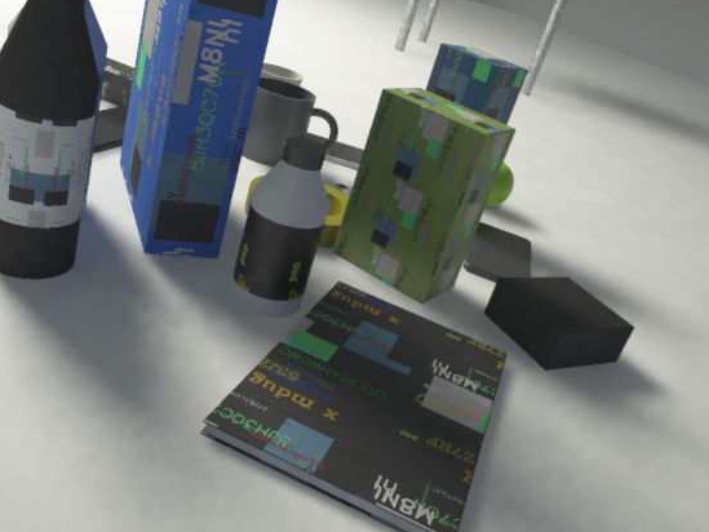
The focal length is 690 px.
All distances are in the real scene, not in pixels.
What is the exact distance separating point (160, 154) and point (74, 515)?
0.278 m

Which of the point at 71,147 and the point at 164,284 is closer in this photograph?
the point at 71,147

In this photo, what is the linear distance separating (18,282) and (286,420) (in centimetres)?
21.1

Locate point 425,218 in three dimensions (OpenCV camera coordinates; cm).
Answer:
(6.1, -4.0, 58.9)

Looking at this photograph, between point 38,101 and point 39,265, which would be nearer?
point 38,101

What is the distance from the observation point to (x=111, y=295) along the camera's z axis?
48.8cm

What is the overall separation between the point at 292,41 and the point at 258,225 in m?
1.198

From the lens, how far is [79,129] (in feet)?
1.462

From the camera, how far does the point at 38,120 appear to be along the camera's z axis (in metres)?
0.427

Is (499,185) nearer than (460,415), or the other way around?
(460,415)

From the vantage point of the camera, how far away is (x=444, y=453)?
423 millimetres

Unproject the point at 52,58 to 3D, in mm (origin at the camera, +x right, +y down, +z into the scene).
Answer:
(-180, -124, 416)

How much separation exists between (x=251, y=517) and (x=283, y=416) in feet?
0.233

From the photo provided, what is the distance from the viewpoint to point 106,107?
826 mm

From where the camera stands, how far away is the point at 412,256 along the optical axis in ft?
1.982

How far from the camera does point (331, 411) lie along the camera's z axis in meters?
0.428

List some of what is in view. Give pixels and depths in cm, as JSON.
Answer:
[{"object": "book", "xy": [369, 412], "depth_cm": 43.8}, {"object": "bottle", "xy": [282, 233], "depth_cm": 49.0}, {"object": "box", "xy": [557, 322], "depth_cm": 56.5}]

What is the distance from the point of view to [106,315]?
18.33 inches
